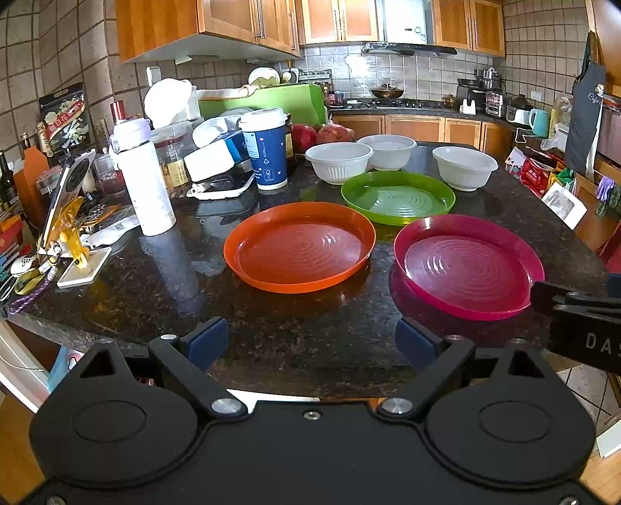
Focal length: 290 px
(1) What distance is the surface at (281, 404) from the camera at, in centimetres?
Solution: Somewhere near 6.0 centimetres.
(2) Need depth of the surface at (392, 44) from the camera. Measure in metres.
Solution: 2.230 metres or so.
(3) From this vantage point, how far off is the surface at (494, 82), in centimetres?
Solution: It's roughly 235.7 centimetres from the lens.
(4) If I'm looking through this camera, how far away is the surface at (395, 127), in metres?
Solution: 2.577 metres or so.
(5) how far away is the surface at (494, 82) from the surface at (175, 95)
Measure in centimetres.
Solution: Roughly 336.2 centimetres.
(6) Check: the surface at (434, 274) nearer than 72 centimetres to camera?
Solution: Yep.
